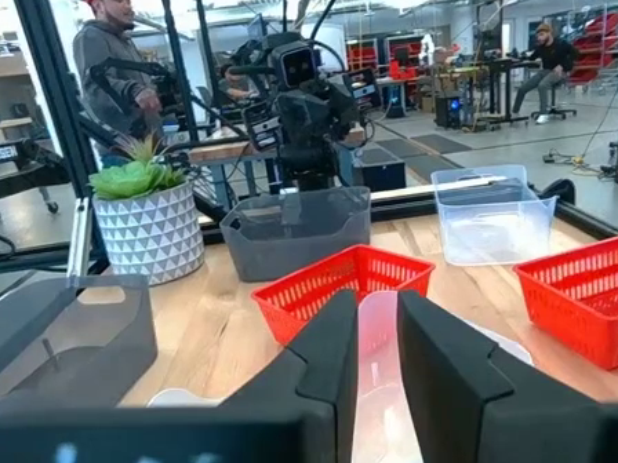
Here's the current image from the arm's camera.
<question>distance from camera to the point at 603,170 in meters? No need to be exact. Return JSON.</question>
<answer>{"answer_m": 3.5}</answer>
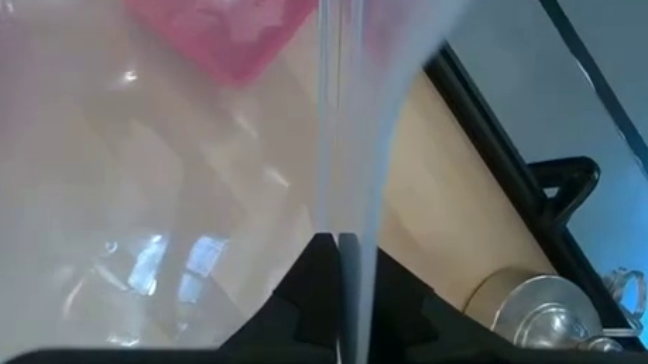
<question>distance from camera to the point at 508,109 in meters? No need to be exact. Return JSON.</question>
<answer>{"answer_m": 1.6}</answer>
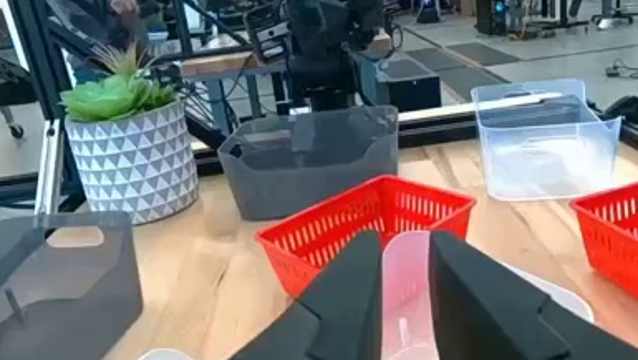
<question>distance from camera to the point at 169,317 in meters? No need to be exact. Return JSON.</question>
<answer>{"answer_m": 0.5}</answer>
